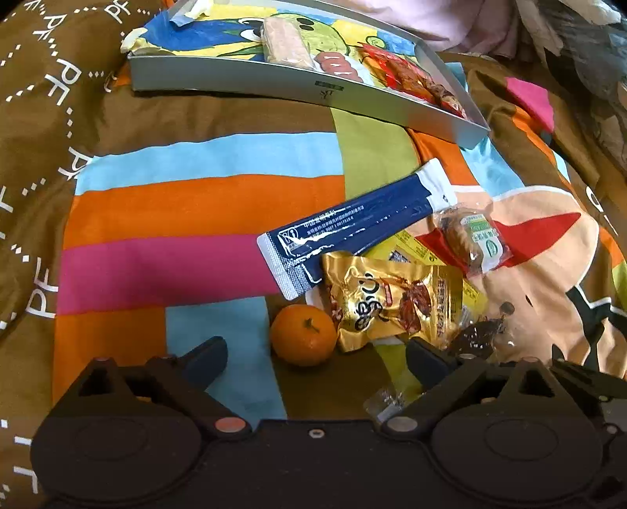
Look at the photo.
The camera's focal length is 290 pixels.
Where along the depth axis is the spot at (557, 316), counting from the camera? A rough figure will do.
Around 20 cm.

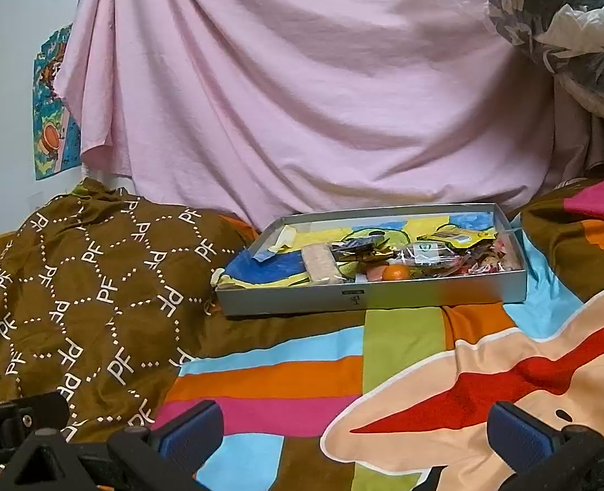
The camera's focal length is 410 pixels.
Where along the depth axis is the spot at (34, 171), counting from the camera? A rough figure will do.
Around 87 cm.

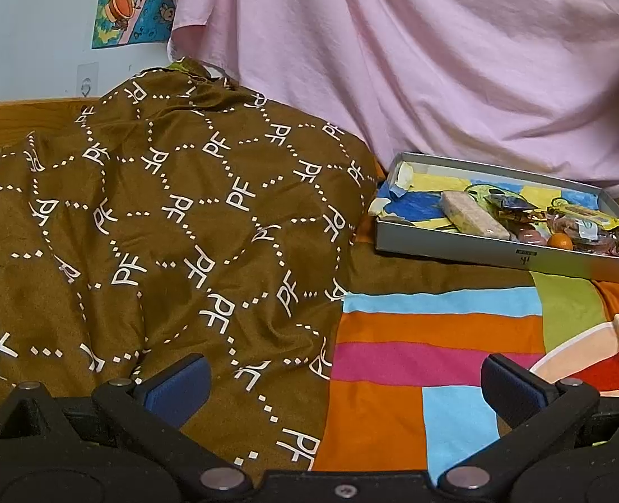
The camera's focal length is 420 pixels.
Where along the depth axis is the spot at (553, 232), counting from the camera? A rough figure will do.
Around 45 cm.

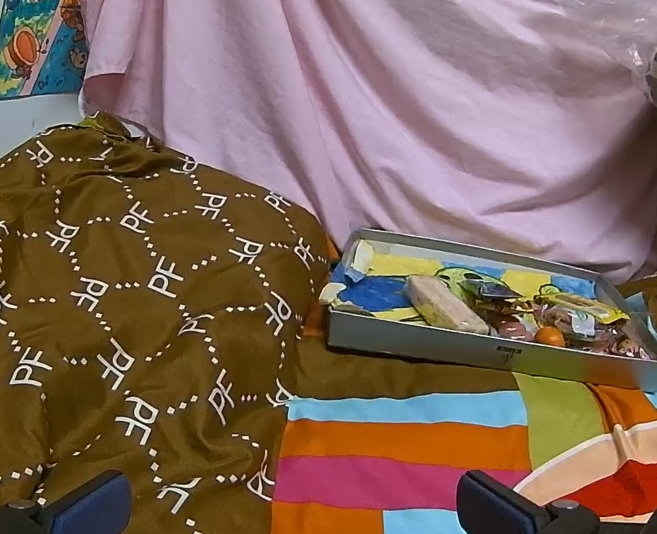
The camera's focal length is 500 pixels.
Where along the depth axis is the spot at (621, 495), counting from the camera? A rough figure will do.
Around 32 cm.

